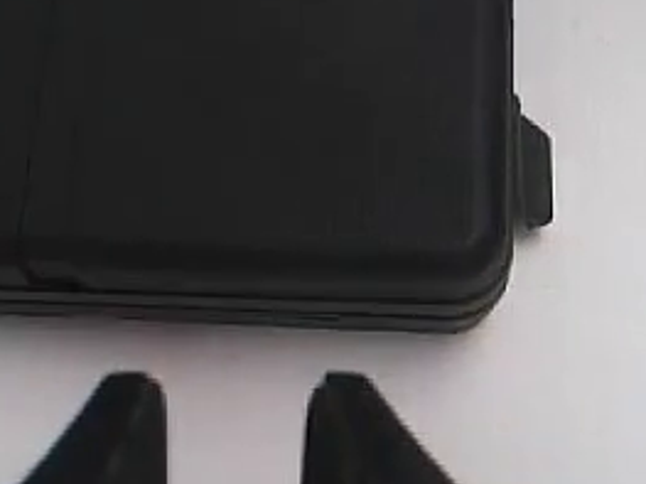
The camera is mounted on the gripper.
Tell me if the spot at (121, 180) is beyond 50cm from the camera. no
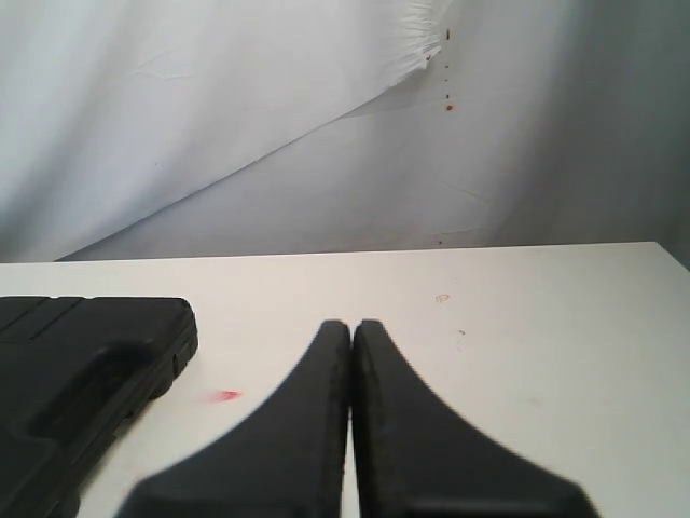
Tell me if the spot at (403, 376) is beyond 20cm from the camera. no
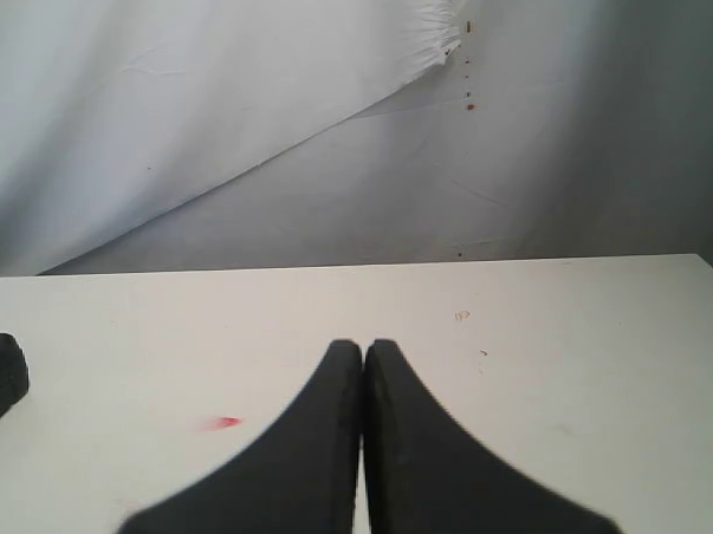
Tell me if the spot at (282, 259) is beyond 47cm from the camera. yes
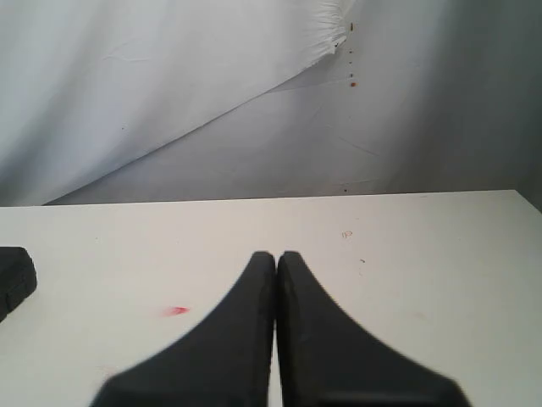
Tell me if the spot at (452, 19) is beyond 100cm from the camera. no
